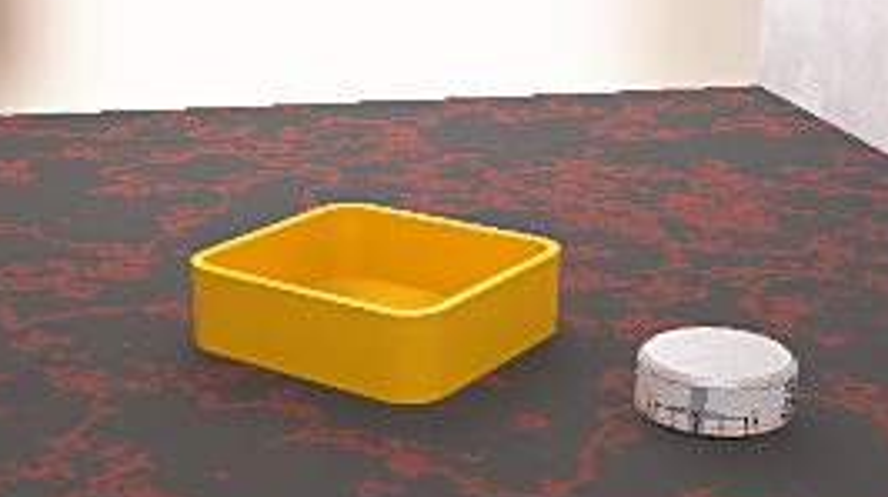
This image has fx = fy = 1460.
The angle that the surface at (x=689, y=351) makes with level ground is 0°.
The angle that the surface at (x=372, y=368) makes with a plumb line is 0°.
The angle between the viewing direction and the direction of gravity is 73°.
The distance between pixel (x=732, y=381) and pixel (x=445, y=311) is 16.0cm.
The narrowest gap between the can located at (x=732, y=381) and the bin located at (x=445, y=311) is 8.9cm.
